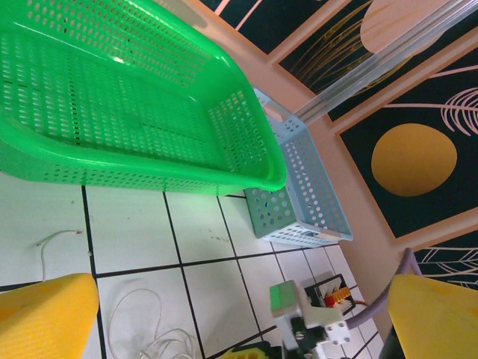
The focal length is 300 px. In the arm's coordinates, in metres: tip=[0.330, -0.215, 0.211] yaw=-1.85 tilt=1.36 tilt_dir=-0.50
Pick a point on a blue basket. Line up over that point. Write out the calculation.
Blue basket: pixel (278, 221)
Going straight down, the gripper lands: below the picture
Offset right in the picture: about 0.228 m
Offset up in the picture: about 0.238 m
Picture right, in the arm's axes = (cos(yaw), sin(yaw)) = (cos(-1.85), sin(-1.85)) = (-0.276, -0.961)
Picture up, in the arm's axes = (-sin(yaw), cos(yaw)) = (0.961, -0.276)
Move = offset right * picture right + offset up * picture up = 0.228 * (-0.276, -0.961) + 0.238 * (0.961, -0.276) = (0.166, -0.285) m
New position = tip + move = (0.330, -0.215) + (0.166, -0.285) = (0.496, -0.500) m
Length of the move = sqrt(0.166^2 + (-0.285)^2) = 0.330 m
Lined up to begin with (within 0.02 m)? 0.330 >= 0.02, so no
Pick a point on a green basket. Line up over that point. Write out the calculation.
Green basket: pixel (120, 97)
Going straight down, the gripper lands: below the picture
Offset right in the picture: about -0.038 m
Offset up in the picture: about 0.314 m
Picture right, in the arm's axes = (cos(yaw), sin(yaw)) = (cos(-1.85), sin(-1.85)) = (-0.276, -0.961)
Picture up, in the arm's axes = (-sin(yaw), cos(yaw)) = (0.961, -0.276)
Move = offset right * picture right + offset up * picture up = -0.038 * (-0.276, -0.961) + 0.314 * (0.961, -0.276) = (0.312, -0.050) m
New position = tip + move = (0.330, -0.215) + (0.312, -0.050) = (0.642, -0.265) m
Length of the move = sqrt(0.312^2 + (-0.050)^2) = 0.316 m
Lined up to begin with (within 0.02 m)? 0.316 >= 0.02, so no
